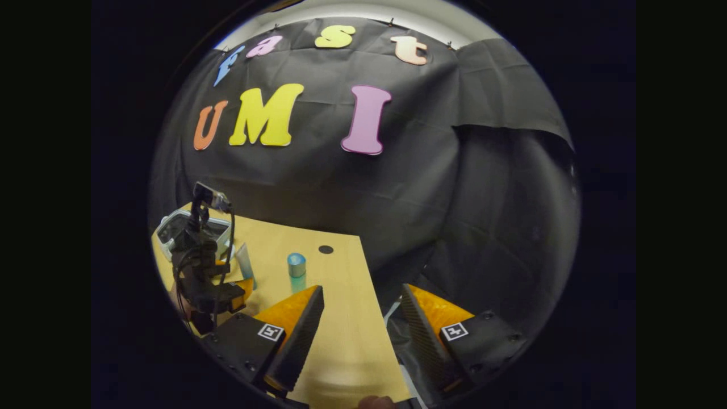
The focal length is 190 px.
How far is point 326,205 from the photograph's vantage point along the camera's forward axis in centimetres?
79.4

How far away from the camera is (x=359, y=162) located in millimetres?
747

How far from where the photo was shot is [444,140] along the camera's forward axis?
765mm

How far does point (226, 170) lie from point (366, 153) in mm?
647

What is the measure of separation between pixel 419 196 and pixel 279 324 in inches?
33.29

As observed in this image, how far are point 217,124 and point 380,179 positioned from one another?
0.87 metres

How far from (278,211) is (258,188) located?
5.91 inches

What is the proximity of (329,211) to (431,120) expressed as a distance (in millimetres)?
690

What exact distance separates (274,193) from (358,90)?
63.7 centimetres

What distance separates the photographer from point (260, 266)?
512mm

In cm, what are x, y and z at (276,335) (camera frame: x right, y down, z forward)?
(-4.0, 6.2, 6.8)

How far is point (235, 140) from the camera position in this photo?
0.64 meters

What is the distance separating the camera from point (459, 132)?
0.75 m

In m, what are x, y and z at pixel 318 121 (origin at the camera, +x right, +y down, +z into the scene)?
(-0.166, -0.474, 0.663)

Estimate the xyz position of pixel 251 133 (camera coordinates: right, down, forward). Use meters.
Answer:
(-0.476, -0.449, 0.643)

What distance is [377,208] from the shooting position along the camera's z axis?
0.83 metres

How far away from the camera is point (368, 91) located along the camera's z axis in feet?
2.03

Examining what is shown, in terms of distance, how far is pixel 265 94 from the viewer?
58.1cm
